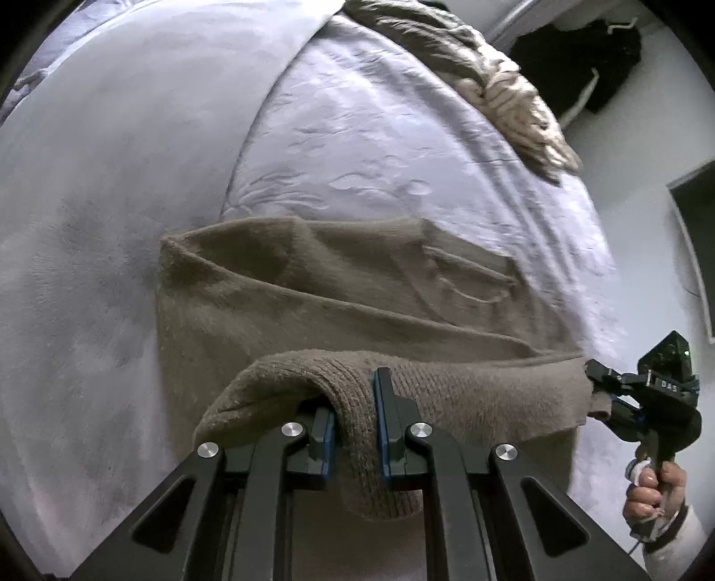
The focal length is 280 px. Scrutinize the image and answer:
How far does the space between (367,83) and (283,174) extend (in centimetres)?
20.8

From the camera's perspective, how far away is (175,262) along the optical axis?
14.2cm

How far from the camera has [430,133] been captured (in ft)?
0.92

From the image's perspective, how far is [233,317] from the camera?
0.505 ft

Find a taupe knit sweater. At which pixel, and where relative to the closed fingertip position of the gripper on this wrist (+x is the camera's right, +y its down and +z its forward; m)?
(339, 286), offset (-0.012, -0.046, 0.057)

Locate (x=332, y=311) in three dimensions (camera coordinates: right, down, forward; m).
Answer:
(-0.016, 0.006, 0.184)

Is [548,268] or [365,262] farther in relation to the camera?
[548,268]

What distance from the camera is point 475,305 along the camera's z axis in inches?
9.37

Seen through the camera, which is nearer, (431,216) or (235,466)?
(235,466)

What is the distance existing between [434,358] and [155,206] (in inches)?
9.13

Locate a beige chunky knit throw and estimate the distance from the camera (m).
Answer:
(491, 85), 0.324 m

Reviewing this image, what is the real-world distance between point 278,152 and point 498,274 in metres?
0.24

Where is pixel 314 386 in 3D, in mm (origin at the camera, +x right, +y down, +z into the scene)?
(-16, 31, 99)

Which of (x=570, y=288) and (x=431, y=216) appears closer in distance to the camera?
(x=431, y=216)

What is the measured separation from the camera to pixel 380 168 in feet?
0.78

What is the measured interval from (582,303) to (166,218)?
1.706 feet

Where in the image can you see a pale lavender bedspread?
(367,148)

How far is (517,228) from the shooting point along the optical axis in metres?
0.29

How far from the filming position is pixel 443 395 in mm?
133

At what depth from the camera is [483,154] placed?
0.29 m
